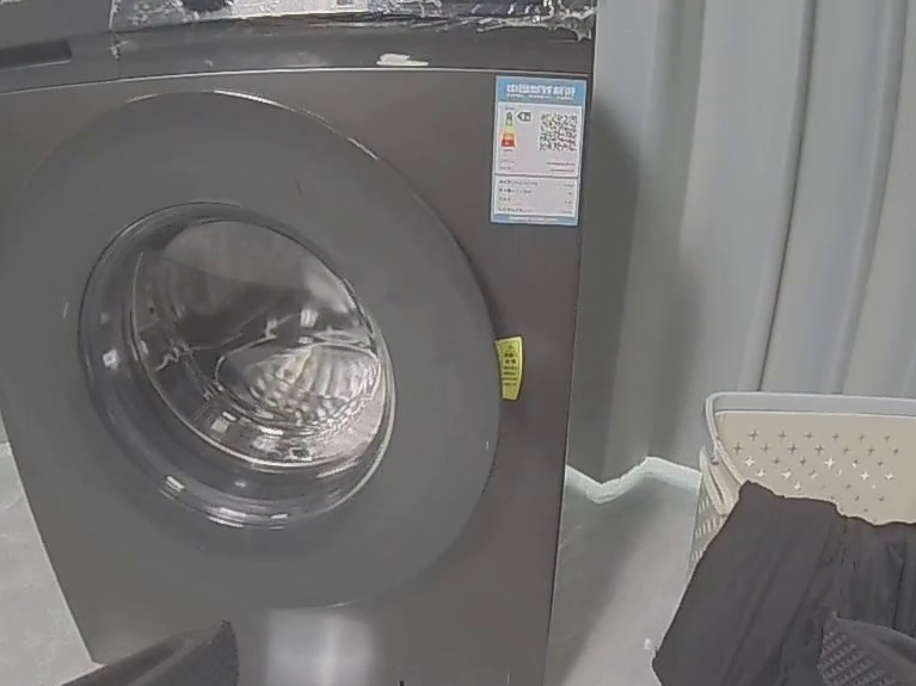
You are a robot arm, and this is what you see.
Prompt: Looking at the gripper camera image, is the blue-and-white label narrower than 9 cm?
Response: yes

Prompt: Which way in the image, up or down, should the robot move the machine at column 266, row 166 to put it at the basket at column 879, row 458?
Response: down

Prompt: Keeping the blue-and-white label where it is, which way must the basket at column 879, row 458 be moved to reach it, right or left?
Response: left

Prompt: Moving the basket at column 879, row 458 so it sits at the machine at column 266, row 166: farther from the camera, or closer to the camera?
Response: closer

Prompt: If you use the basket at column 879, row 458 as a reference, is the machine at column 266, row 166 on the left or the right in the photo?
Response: left

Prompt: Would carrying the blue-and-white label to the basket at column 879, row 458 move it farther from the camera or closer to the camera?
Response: farther

